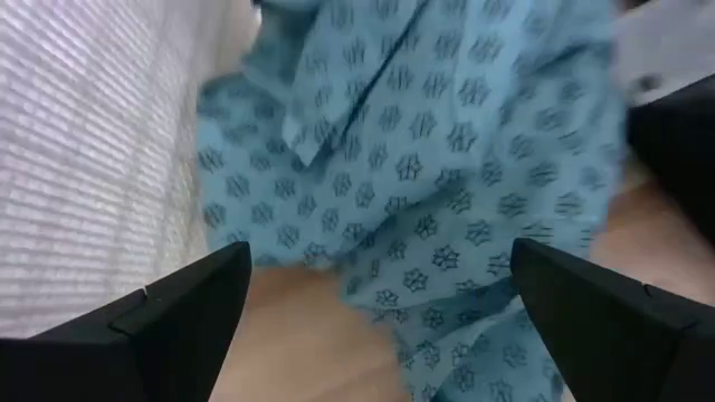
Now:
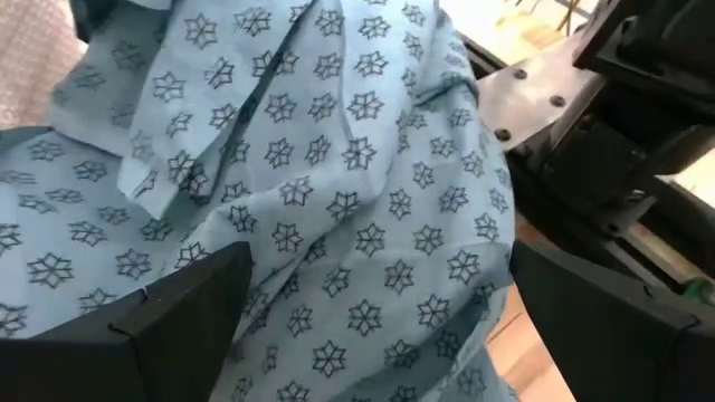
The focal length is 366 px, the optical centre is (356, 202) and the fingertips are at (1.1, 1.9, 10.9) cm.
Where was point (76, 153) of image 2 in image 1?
[256, 97]
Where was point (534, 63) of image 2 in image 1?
out of view
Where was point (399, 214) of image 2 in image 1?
[489, 181]
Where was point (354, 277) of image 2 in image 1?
[442, 227]
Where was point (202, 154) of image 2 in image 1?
[337, 121]
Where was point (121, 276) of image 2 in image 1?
[276, 196]
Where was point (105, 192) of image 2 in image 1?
[272, 129]
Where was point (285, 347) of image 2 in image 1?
[384, 265]
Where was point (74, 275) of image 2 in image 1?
[249, 191]
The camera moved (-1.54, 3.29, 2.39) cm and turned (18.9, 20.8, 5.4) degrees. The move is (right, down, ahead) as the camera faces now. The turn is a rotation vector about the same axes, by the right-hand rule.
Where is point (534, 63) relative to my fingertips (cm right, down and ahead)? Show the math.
Same point in image 1: out of view, so can't triangulate
Depth ≈ 25.2 cm
Right of the camera ≈ 12.4 cm
Down from the camera ≈ -9.7 cm
Offset = (right, down, depth) − fingertips = (12.4, -9.7, 25.2) − (1.1, 1.9, 10.9) = (11.3, -11.6, 14.3) cm
Between the fingers? no
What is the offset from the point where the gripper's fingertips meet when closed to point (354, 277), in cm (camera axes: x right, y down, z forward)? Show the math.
Same point in image 1: (442, 227)
Lens distortion: small
With the camera's turn undone = (442, 227) rotated by (-18.9, -20.8, -5.4) degrees = (316, 353)
Disparity in y = 353 − 277 = 76 px
Pixels from centre = 353 − 202 = 151 px
Depth = (focal length × move down − pixels from centre × move ahead) ÷ disparity = (366 × 3.29 − 151 × 2.39) ÷ 76 = (1204.14 − 360.89) ÷ 76 = 843.25 ÷ 76 = 11.1 cm
Right of the camera = (x − centre x) × depth ÷ focal length = (354 − 356) × 11.1 ÷ 366 = -0.1 cm
Down from the camera = (y − centre y) × depth ÷ focal length = (277 − 202) × 11.1 ÷ 366 = 2.3 cm
Offset = (right, down, depth) − fingertips = (-0.1, 2.3, 11.1) − (1.1, 1.9, 10.9) = (-1.2, 0.4, 0.2) cm
Between the fingers? yes
